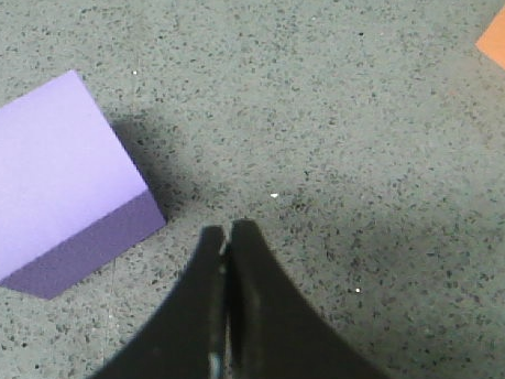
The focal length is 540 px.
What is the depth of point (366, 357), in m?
0.229
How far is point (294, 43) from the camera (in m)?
0.290
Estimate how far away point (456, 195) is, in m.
0.257
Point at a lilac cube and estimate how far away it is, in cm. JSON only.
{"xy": [52, 198], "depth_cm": 19.6}
